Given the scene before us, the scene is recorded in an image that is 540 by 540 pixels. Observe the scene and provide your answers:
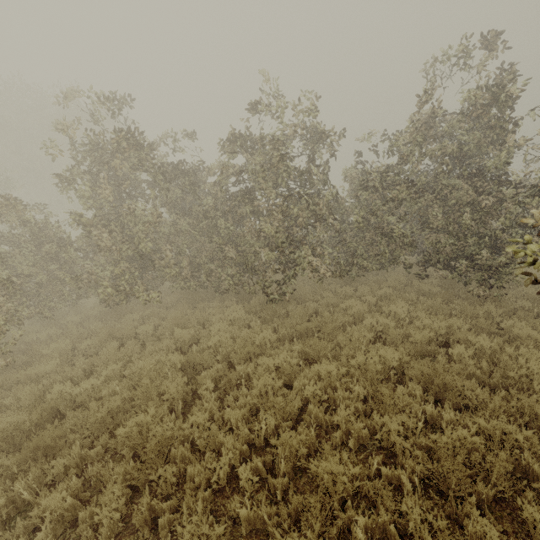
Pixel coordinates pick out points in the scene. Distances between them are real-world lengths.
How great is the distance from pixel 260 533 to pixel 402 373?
4144 mm

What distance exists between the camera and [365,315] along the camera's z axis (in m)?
8.21

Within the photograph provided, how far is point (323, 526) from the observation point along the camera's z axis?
3166 mm

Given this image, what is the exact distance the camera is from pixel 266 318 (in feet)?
29.0

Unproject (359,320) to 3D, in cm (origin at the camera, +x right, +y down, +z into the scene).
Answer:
(274, 153, 823)

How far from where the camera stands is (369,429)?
15.0 feet

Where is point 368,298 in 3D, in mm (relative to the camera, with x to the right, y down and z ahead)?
(3291, 946, 9039)

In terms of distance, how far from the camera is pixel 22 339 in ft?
29.1

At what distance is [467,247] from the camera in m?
8.02

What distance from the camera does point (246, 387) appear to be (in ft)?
20.1

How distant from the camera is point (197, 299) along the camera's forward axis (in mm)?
10922

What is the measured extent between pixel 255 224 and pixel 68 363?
22.9ft

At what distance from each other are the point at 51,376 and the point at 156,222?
5.03 m

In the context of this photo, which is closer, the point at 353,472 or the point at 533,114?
the point at 353,472

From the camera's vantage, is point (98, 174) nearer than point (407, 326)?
No

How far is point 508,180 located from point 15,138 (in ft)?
110

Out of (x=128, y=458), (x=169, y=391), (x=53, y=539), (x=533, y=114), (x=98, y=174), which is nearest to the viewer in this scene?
(x=53, y=539)

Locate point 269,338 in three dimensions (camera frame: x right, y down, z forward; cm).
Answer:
(-1, 188, 738)

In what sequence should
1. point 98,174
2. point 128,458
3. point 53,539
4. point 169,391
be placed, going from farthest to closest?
point 98,174
point 169,391
point 128,458
point 53,539

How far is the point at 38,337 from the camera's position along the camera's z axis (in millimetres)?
9492

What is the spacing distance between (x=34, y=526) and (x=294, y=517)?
12.1 feet

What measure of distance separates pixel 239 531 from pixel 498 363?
5416mm
